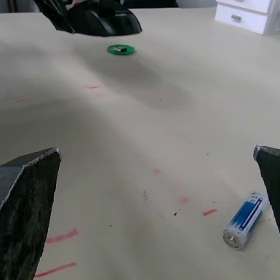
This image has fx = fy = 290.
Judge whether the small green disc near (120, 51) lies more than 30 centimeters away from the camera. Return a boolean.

true

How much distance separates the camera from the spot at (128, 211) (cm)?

19.0 centimeters

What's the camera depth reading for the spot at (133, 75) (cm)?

40.2 centimeters

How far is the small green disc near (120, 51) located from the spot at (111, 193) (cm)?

34.1 centimeters

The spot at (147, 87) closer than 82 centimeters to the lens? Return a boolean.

true

